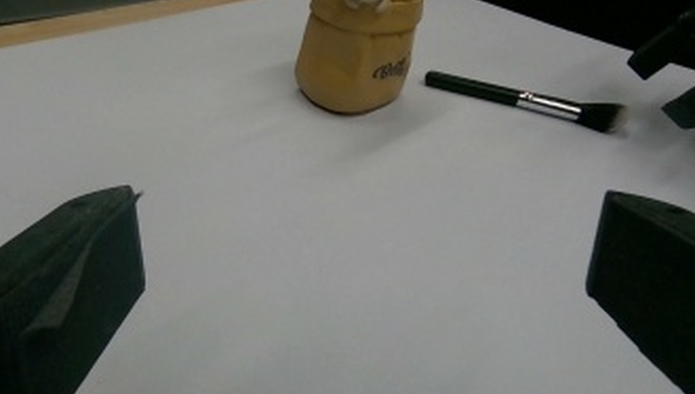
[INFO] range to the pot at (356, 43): 28.9 centimeters
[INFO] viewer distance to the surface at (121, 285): 7.7 centimeters
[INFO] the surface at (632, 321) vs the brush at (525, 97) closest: The surface at (632, 321)
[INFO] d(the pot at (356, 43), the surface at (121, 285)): 24.4 centimeters
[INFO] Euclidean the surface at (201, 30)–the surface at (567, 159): 31.8 centimeters
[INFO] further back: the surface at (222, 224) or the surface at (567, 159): The surface at (567, 159)
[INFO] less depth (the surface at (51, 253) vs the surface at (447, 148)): The surface at (51, 253)
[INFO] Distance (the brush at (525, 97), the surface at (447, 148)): 10.0 centimeters
